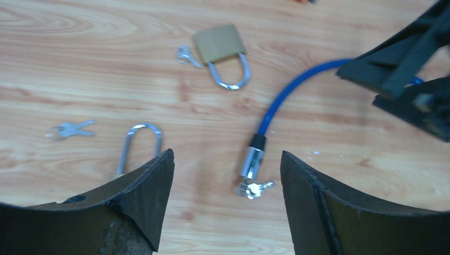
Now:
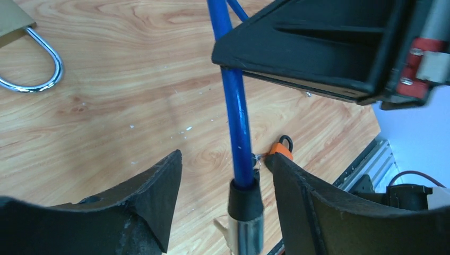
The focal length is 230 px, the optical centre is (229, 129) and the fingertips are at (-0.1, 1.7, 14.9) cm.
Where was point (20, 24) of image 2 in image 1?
[238, 51]
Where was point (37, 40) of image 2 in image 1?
[242, 61]
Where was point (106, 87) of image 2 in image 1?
[267, 99]
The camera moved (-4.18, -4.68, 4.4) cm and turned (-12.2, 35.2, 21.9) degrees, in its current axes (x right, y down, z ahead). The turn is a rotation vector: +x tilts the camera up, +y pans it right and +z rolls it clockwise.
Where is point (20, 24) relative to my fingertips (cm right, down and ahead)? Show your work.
Match in image 1: (238, 51)
Lens distortion: small
Without the rotation = (238, 51) rotated by (12.2, -35.2, -21.9) degrees = (16, -1)
Disparity in y = -1 - 24 = -25 px
Pixels from centre = -1 - 129 = -130 px
Depth = (focal length · move down - pixels from centre · move ahead) / disparity = (230 · (-4.68) - (-130) · 4.4) / (-25) = (-1076.4 - (-572)) / (-25) = -504.4 / (-25) = 20.2 cm
Right of the camera ≈ -18.5 cm
Down from the camera ≈ -9.4 cm
Offset = (right, down, depth) - fingertips = (-18.5, -9.4, 20.2) - (-0.1, 1.7, 14.9) = (-18.4, -11.1, 5.3) cm
Would the fingertips close on that exact spot? no
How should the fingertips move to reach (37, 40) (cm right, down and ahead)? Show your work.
Match in image 1: (242, 61)
Lens distortion: small
Without the rotation = (242, 61) rotated by (12.2, -35.2, -21.9) degrees = (30, 13)
Disparity in y = 13 - 40 = -27 px
Pixels from centre = 13 - 129 = -116 px
Depth = (focal length · move down - pixels from centre · move ahead) / disparity = (230 · (-4.68) - (-116) · 4.4) / (-27) = (-1076.4 - (-510.4)) / (-27) = -566 / (-27) = 21.0 cm
Right of the camera ≈ -17.7 cm
Down from the camera ≈ -8.3 cm
Offset = (right, down, depth) - fingertips = (-17.7, -8.3, 21.0) - (-0.1, 1.7, 14.9) = (-17.6, -10.0, 6.1) cm
Would the fingertips close on that exact spot? no
